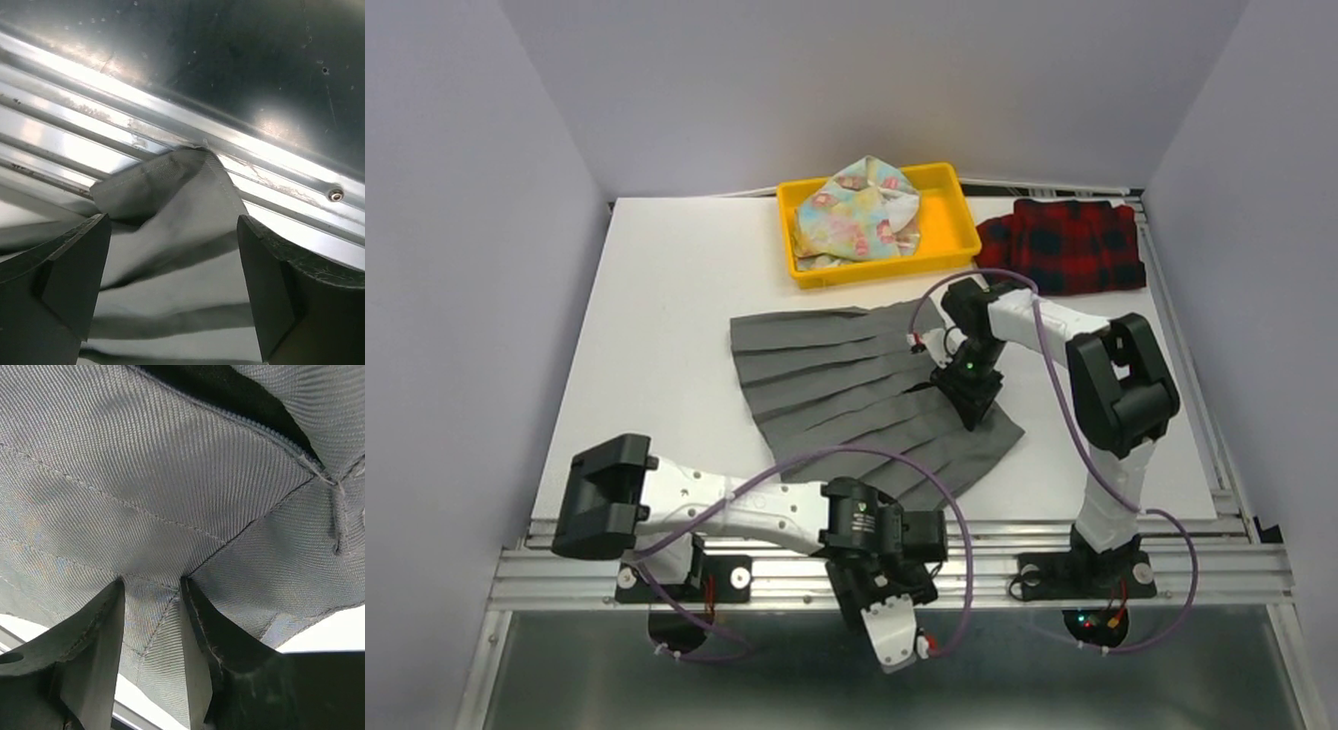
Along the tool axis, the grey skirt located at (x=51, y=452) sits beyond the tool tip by 0.8 cm.
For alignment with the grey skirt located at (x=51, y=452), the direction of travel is left.
